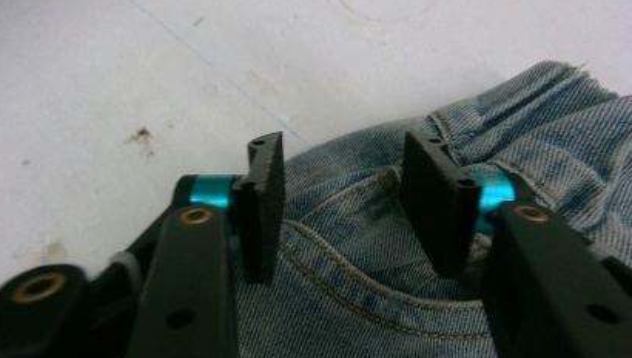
Input: What's the distance from my viewpoint to the skirt at (359, 255)? I need it in centimeters. Just the number.
Output: 9.9
Input: How far is the spot at pixel (524, 20) from me, looking through this camera? I need it in centimeters. Just the number.
Output: 14.3
Input: How far back from the lens is the mat at (184, 70)? I need it in centimeters. Just the number.
Output: 13.9
Input: What's the camera depth reading for the spot at pixel (47, 273)? I need it in centimeters. Just the number.
Output: 5.7
Input: What's the range from the camera to the spot at pixel (258, 263)? I need it in centimeters. Just the number.
Output: 7.8
Input: is the spot at pixel (551, 181) behind the spot at pixel (68, 206) depth-wise
Answer yes or no.
Output: no
Input: For the log: distance between the skirt at (359, 255) and the spot at pixel (273, 116)? I need it in centimeters. Just the number.
Output: 6.4
